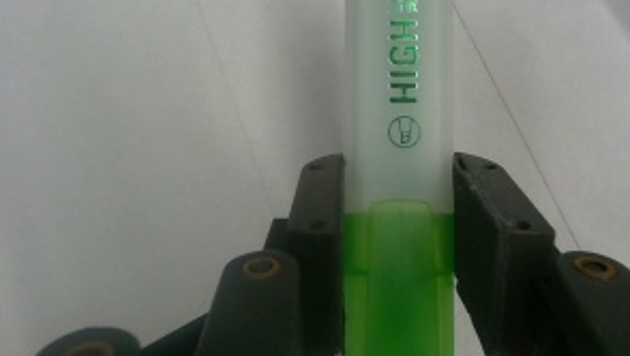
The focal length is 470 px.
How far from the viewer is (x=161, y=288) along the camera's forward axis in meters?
0.16

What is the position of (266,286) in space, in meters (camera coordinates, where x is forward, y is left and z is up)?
(0.065, 0.006, -0.015)

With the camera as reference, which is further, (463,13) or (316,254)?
(463,13)

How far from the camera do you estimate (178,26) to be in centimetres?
17.9

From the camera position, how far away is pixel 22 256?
0.16 meters

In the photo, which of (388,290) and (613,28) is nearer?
(388,290)

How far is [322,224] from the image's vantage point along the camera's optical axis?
7.4cm

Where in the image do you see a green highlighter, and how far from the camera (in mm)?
(399, 125), 83 mm

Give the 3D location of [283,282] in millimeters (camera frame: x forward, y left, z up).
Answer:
(66, 4, -14)

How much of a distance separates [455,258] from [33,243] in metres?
0.14

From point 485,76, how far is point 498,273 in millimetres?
115

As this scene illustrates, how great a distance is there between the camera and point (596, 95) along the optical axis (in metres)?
0.16

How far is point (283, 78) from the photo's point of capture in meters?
0.17

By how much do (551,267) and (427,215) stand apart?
0.02 metres

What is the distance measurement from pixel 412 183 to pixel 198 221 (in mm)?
98

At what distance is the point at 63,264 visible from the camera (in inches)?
6.33

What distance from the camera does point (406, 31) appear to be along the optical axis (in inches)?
3.30
